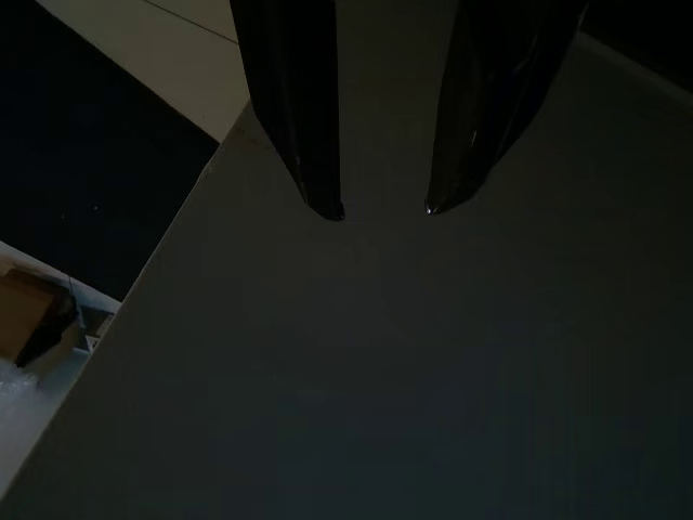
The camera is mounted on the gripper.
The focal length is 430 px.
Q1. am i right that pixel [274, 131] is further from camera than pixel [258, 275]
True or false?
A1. false

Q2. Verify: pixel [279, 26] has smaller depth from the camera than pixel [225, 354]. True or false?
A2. true

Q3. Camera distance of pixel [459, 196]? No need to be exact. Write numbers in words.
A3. nine centimetres

